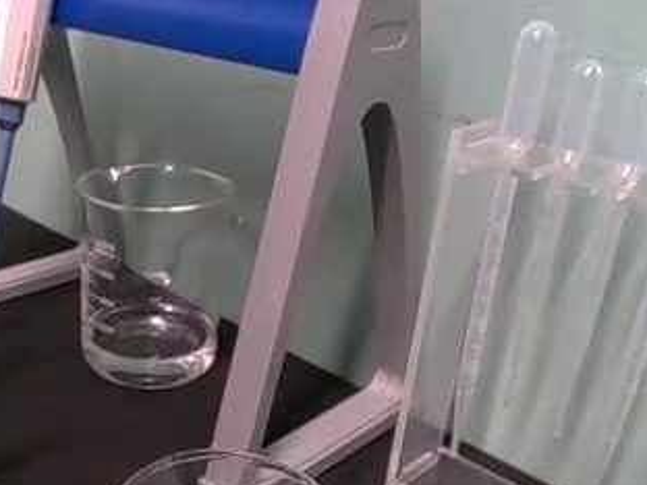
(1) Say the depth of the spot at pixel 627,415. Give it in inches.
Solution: The spot at pixel 627,415 sits about 16.0 in away.
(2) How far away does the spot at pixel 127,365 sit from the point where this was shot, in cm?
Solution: It's roughly 47.6 cm from the lens.
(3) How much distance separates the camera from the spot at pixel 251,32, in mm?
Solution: Somewhere near 375 mm.
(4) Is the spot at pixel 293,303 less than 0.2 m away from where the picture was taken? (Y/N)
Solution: N.
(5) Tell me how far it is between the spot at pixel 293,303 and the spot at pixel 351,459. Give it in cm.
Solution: My estimate is 12.2 cm.
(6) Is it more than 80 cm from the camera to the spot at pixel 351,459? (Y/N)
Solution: N.
